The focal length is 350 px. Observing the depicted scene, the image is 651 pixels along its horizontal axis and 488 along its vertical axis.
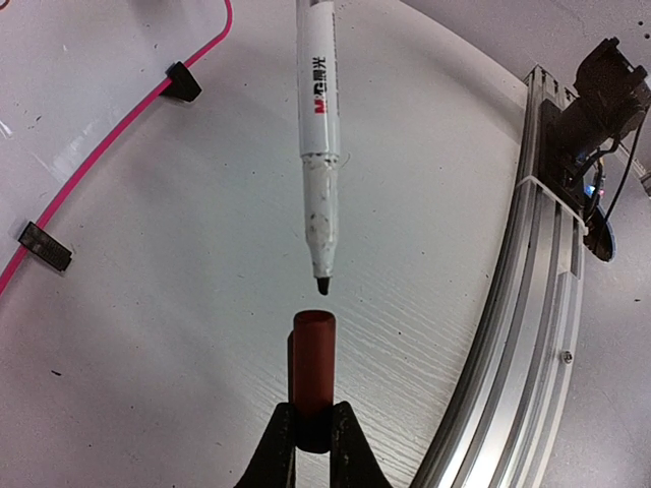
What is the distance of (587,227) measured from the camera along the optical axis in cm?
30.8

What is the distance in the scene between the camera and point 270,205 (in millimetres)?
224

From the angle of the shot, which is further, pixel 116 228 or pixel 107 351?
pixel 116 228

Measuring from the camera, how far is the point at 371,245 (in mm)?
231

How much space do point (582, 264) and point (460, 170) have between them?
0.527 feet

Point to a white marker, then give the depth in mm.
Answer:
(315, 112), 75 mm

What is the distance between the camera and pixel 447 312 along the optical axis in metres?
0.22

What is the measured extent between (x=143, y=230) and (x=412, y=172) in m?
0.21

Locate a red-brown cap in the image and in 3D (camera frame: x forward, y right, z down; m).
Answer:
(312, 366), at (0.082, -0.001, 0.032)

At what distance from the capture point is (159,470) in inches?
5.42

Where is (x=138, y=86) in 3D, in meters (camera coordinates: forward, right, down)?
(0.199, -0.121, -0.102)

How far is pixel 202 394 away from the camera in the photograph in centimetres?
16.2

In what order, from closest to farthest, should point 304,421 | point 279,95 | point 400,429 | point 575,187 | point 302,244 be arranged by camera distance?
point 304,421, point 400,429, point 302,244, point 279,95, point 575,187

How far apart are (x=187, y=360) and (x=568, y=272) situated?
12.45 inches

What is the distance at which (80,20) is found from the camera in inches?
5.52

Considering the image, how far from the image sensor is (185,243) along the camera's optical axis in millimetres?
197

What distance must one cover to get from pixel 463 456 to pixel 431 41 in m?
0.48

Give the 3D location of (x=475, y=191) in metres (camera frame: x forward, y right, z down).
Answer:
(0.286, 0.142, -0.041)
